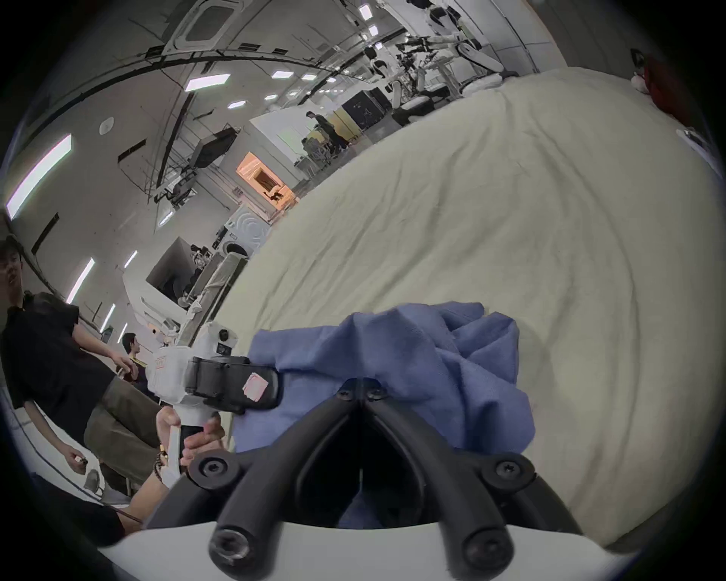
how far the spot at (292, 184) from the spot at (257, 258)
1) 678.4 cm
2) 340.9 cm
1
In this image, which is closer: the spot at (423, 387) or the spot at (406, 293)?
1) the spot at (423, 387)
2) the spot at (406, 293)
1
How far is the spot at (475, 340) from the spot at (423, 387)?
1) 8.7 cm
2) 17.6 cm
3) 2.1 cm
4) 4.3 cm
4
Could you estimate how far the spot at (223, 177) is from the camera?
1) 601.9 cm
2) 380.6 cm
1
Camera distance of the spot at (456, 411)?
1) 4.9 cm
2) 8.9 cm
2
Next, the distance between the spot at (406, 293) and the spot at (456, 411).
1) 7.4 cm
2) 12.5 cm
2
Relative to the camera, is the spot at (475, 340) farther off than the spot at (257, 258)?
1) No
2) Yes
1
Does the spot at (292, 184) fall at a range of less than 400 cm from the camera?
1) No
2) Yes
1
